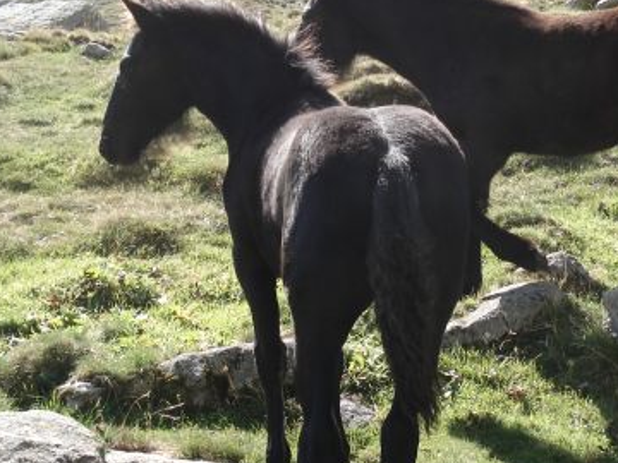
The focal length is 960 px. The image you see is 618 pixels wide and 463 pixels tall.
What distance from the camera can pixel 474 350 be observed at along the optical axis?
777cm

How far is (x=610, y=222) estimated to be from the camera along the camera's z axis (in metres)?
10.9

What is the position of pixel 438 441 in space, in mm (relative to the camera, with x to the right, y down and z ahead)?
(901, 1452, 6690)

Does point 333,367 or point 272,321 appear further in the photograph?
point 272,321

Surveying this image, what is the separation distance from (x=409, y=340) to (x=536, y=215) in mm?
6615

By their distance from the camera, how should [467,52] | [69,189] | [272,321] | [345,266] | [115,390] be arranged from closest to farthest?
[345,266] < [272,321] < [115,390] < [467,52] < [69,189]

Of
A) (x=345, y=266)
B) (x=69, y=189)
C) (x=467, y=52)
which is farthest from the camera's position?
(x=69, y=189)

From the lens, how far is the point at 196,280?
9.86 meters

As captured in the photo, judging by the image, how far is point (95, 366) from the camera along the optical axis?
7.40 m

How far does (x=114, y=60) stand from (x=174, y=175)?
378 inches

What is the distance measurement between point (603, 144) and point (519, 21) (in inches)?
54.5

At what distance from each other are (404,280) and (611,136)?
4.66 m

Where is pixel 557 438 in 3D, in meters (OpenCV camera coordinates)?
(1.72, 1.44, 6.62)

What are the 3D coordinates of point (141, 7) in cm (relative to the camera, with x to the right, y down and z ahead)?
(-124, -167, 721)

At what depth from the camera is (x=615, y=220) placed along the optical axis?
11003 millimetres

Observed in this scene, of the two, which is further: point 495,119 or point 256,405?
point 495,119

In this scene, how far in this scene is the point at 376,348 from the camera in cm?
773

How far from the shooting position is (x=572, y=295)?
844 centimetres

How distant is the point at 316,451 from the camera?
187 inches

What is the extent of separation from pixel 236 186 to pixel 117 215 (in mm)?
5758

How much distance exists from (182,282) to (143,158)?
193 centimetres

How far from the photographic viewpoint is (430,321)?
4688 millimetres

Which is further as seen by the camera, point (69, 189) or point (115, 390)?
point (69, 189)
